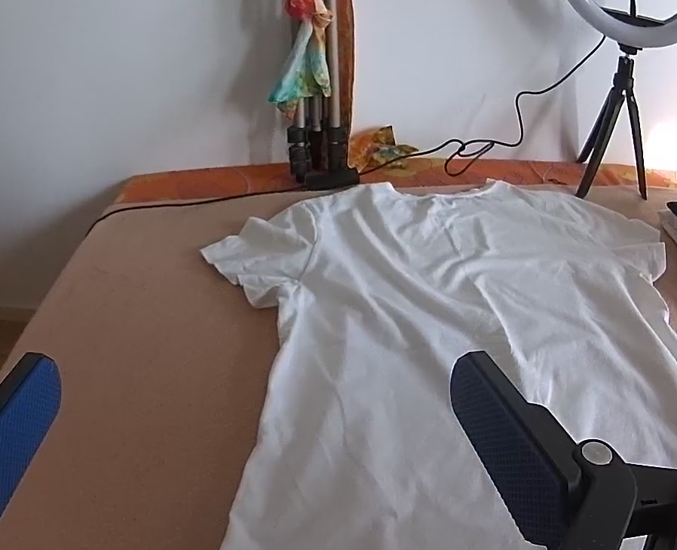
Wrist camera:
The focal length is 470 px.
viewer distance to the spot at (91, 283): 439 mm
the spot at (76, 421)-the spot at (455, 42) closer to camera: the spot at (76, 421)
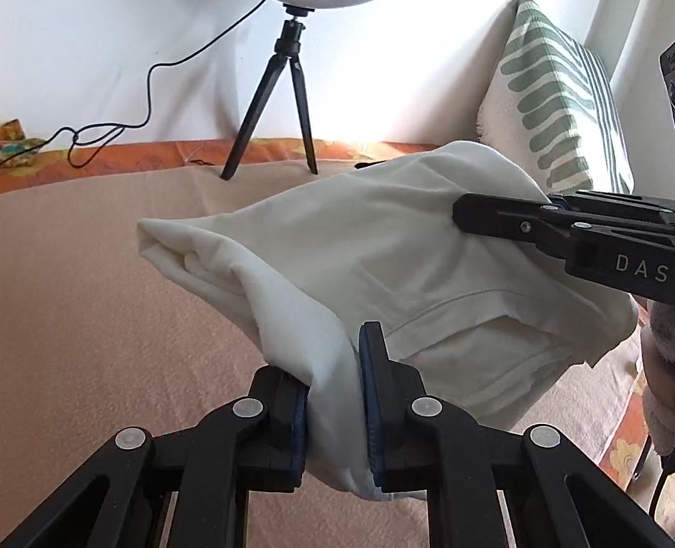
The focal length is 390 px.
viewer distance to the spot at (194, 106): 473 mm
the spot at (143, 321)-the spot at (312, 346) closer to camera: the spot at (312, 346)
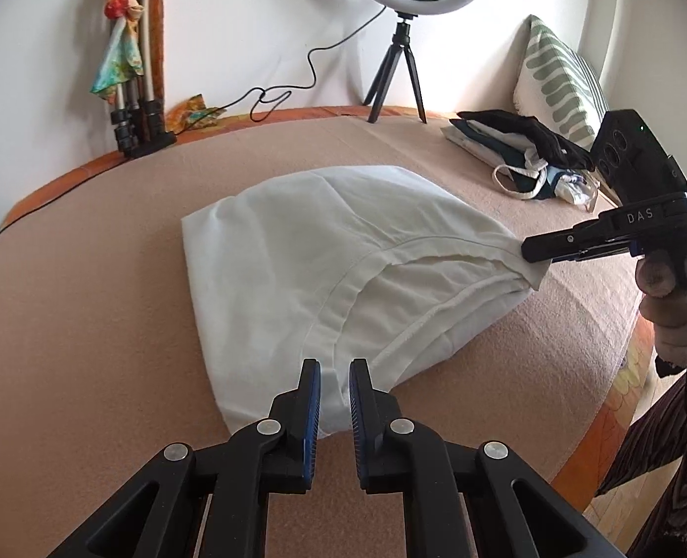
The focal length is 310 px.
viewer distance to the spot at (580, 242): 159 mm
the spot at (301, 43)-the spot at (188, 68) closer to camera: the spot at (188, 68)
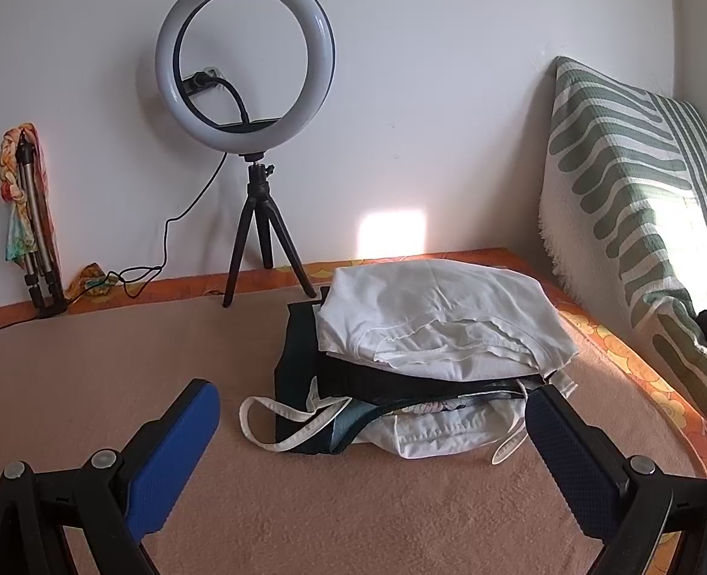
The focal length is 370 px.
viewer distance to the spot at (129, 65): 430 mm
